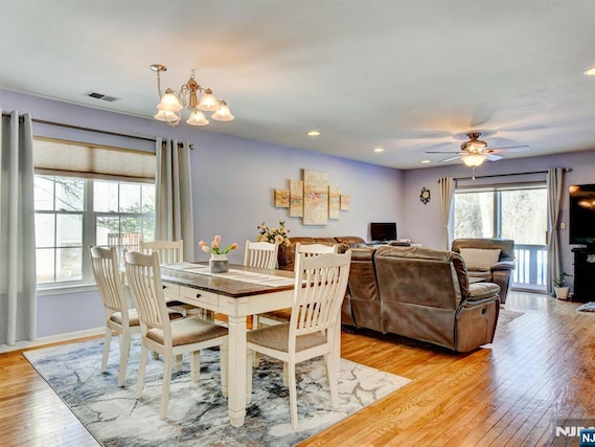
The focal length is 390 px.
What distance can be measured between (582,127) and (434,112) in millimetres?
2199

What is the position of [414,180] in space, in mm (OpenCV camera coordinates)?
(2658, -975, 8924)

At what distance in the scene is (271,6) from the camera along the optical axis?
2197 millimetres

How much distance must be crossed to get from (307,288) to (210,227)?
126 inches

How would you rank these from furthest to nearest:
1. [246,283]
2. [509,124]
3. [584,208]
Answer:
[584,208], [509,124], [246,283]

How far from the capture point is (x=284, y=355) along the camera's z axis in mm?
2342

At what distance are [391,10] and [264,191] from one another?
390cm

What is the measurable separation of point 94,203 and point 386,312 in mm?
3361

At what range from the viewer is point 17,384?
2.83 meters

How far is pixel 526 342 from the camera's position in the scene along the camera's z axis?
13.4 ft

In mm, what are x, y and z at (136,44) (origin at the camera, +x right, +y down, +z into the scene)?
(-1114, -1236, 2645)

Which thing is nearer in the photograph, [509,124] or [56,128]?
[56,128]

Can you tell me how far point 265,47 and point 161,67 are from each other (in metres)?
0.91

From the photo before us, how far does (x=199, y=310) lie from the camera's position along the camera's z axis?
357 centimetres

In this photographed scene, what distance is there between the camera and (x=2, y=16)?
2284 mm

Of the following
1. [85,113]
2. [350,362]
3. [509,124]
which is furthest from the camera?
[509,124]

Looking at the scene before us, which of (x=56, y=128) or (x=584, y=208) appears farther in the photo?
(x=584, y=208)

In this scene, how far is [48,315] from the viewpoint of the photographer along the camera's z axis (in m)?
3.84

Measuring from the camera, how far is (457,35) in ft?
8.50

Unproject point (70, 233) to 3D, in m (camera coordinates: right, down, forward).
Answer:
(-2.44, 0.11, 4.08)

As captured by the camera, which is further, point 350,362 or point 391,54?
point 350,362

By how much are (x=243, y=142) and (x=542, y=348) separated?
4.37 meters

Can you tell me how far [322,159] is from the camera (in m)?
6.99
